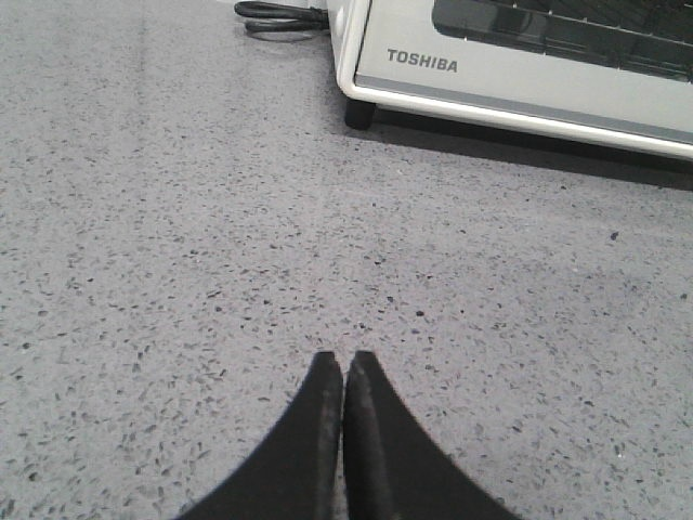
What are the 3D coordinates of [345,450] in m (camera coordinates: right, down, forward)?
(0.000, 0.038, 0.096)

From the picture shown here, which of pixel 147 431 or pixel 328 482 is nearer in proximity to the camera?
pixel 328 482

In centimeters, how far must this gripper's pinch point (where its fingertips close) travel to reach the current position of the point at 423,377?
6.1

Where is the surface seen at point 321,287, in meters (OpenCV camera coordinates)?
(-0.010, 0.018, 0.197)

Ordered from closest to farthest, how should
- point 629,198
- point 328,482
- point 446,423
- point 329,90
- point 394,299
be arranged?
point 328,482 < point 446,423 < point 394,299 < point 629,198 < point 329,90

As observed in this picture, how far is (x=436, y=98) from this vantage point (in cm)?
29.2

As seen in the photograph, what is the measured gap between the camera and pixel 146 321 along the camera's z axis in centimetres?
17.0

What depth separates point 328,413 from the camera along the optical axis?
0.086 meters

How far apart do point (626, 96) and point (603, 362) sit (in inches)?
6.67

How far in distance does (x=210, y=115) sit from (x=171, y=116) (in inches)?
0.82

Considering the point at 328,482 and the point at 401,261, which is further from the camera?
the point at 401,261

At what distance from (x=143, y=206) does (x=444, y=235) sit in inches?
5.07

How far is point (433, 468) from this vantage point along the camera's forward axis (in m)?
0.071

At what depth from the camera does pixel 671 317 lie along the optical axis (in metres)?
0.217

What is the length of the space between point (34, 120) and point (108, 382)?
0.557 ft

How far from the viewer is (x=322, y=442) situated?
0.254ft

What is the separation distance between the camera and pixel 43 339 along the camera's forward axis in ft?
0.519

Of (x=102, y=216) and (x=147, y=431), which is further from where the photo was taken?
(x=102, y=216)

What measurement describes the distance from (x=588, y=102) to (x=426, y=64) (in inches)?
3.65

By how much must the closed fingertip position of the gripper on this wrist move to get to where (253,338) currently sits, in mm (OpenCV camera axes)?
(-30, -1, 55)

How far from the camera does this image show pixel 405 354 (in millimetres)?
178

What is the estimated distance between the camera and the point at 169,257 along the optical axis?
19.6cm

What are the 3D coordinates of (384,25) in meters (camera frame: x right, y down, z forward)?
(0.019, -0.108, 0.273)

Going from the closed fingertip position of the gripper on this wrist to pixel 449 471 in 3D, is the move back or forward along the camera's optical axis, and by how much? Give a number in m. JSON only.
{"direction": "back", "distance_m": 0.045}

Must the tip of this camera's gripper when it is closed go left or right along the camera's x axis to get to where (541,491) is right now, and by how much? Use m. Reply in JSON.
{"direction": "right", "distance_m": 0.053}

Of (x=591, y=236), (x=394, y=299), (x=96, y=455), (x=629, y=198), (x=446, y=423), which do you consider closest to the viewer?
(x=96, y=455)

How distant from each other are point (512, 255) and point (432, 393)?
90 mm
